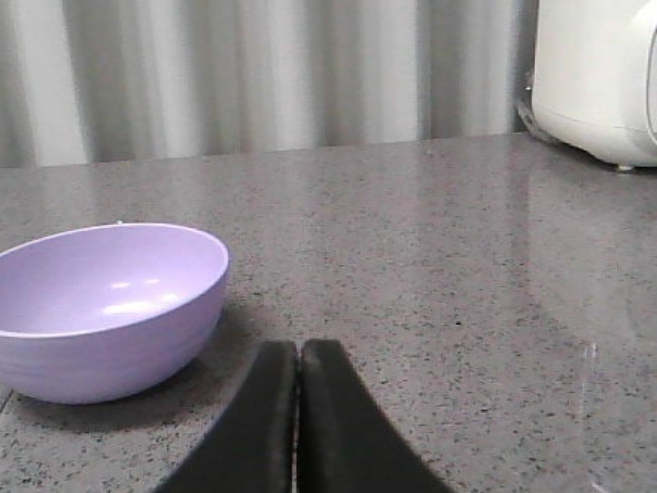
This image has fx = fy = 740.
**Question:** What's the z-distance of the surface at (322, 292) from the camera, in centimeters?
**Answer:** approx. 47.4 centimeters

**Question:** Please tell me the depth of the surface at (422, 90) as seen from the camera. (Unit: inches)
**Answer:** approx. 32.3 inches

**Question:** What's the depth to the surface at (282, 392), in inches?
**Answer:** approx. 3.9 inches

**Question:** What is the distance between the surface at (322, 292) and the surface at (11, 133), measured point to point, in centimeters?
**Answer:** approx. 53.0 centimeters

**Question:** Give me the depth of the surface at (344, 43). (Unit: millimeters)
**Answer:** approx. 818 millimeters

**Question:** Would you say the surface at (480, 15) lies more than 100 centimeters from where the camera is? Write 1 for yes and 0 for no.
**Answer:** 0

